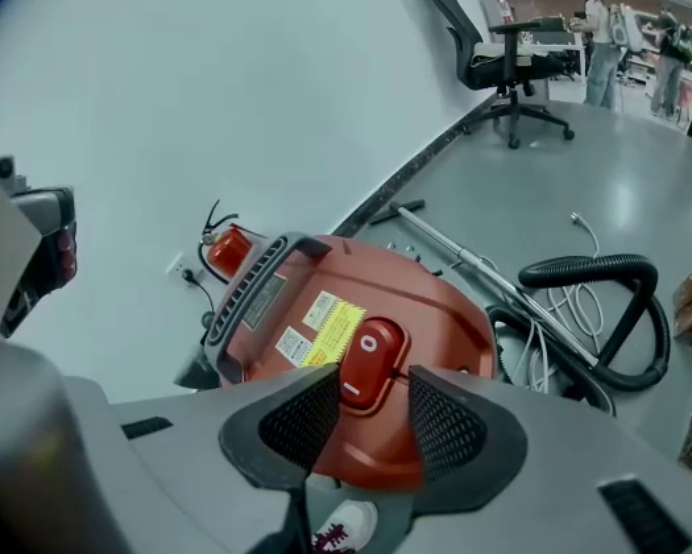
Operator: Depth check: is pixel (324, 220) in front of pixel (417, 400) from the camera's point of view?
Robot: No.
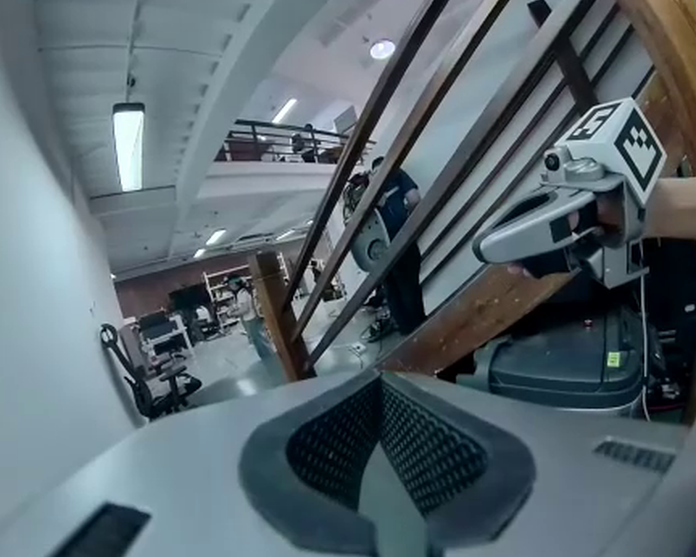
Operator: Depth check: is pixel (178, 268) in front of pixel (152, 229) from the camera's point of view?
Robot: No.
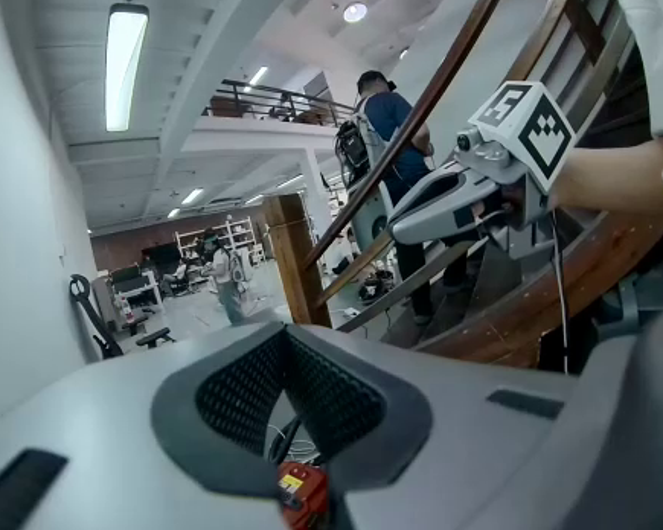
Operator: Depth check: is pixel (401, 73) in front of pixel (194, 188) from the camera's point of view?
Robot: Yes.
